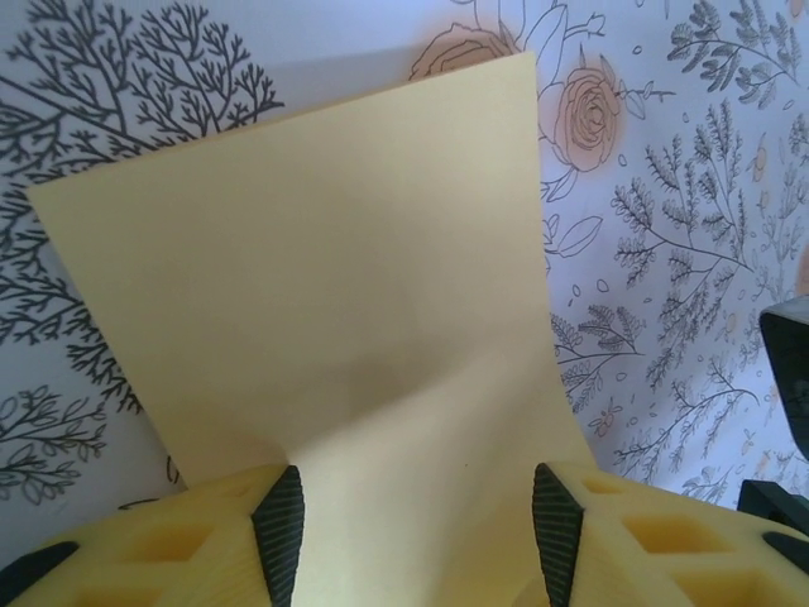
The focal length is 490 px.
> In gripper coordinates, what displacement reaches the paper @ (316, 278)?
left by 1.8 cm, up by 3.7 cm and forward by 1.3 cm
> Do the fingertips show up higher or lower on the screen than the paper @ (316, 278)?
lower
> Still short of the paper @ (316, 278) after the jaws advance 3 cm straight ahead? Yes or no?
no
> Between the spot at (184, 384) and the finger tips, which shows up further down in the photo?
the finger tips
